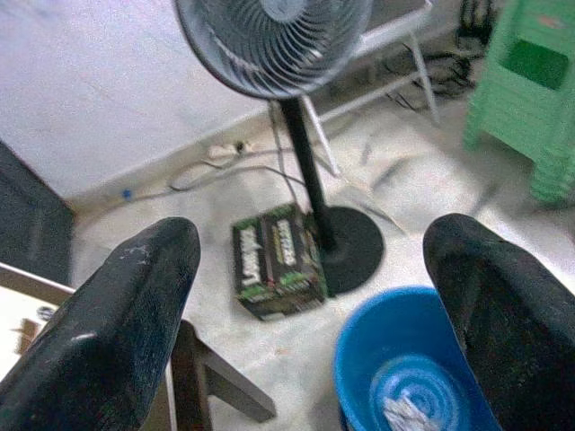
> Can you see whether the spot at (230,166) or the spot at (258,391) is farther from the camera?
(A) the spot at (258,391)
(B) the spot at (230,166)
(B) the spot at (230,166)
> So how far is the spot at (258,391) from the spot at (451,312)?
(A) 1202 millimetres
(B) 1989 millimetres
(C) 727 millimetres
(D) 3291 millimetres
(C) 727 millimetres
> depth of the spot at (478,185)
(A) 1038 millimetres
(B) 581 millimetres
(A) 1038 millimetres
> Is the spot at (202,396) nearer to the camera than the spot at (451,312), or the other way round?
(A) the spot at (202,396)
(B) the spot at (451,312)
(B) the spot at (451,312)
> does the spot at (287,16) sit further than 200 millimetres away from the lens
(A) No
(B) Yes
(B) Yes
